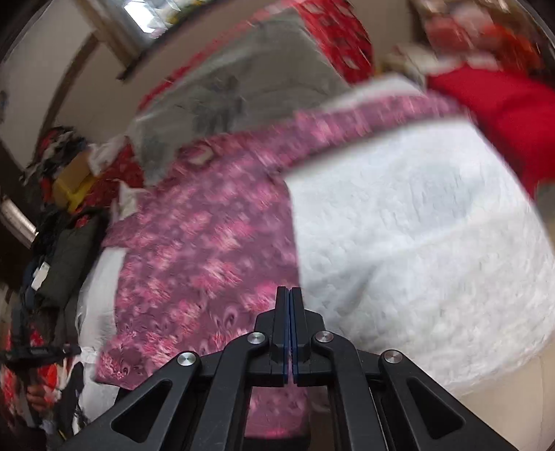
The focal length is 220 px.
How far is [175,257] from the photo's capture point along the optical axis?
0.35 metres

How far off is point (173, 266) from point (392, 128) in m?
0.42

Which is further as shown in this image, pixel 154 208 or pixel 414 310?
pixel 154 208

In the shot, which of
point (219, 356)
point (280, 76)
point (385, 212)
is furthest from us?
point (280, 76)

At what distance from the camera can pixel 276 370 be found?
0.06m

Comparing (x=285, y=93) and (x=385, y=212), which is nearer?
(x=385, y=212)

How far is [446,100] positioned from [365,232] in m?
0.33

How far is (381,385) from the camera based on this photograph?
55 mm

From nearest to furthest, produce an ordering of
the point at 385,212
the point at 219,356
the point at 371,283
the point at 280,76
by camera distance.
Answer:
the point at 219,356 → the point at 371,283 → the point at 385,212 → the point at 280,76

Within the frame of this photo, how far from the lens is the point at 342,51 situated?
0.45 m

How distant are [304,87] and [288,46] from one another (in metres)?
0.11

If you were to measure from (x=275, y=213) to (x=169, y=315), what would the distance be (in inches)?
8.89

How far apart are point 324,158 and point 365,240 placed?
0.16 m

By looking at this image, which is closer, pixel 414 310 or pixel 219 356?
pixel 219 356

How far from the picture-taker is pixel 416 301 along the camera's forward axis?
0.17 m

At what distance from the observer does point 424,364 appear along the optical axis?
139 mm

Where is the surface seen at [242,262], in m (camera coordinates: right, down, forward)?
(-0.044, 0.046, 0.275)

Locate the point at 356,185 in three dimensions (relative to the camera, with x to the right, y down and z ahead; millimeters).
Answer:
(98, -50, 264)

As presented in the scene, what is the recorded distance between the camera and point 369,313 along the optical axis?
18.5cm

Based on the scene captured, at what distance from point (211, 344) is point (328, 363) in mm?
224

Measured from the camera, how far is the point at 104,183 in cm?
80.1

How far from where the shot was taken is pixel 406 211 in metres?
0.21

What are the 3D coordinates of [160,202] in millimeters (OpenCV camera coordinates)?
(-313, -62, 538)
